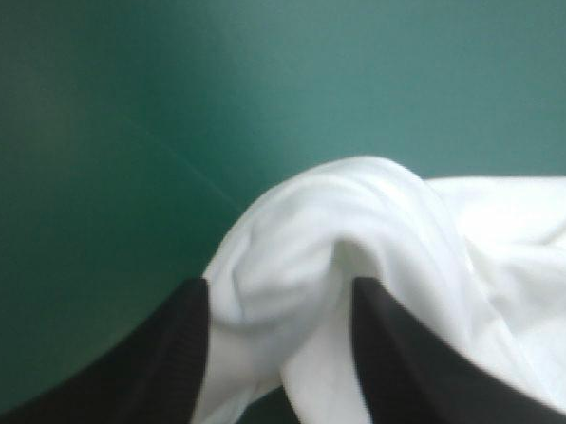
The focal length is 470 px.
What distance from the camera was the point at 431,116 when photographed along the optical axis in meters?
0.216

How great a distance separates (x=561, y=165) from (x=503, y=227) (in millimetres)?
47

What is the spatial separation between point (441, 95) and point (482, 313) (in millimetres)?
100

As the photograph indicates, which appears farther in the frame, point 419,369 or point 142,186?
point 142,186

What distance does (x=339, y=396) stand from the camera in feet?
0.579

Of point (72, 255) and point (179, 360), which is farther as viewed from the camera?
point (72, 255)

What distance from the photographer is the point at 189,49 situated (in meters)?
0.228

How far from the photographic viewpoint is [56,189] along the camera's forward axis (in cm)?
23.2

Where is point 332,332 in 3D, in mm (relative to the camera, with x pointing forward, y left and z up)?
(173, -18, -44)

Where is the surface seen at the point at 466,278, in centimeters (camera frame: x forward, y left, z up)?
(17.1, -6.6, -2.4)

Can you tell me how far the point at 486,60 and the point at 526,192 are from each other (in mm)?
63

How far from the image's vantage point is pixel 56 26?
0.236 metres

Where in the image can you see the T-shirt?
[359,221]

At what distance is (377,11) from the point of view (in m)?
0.220

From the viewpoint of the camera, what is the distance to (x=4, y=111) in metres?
0.237

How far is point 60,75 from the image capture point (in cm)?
23.4

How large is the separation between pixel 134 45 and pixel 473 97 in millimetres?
165
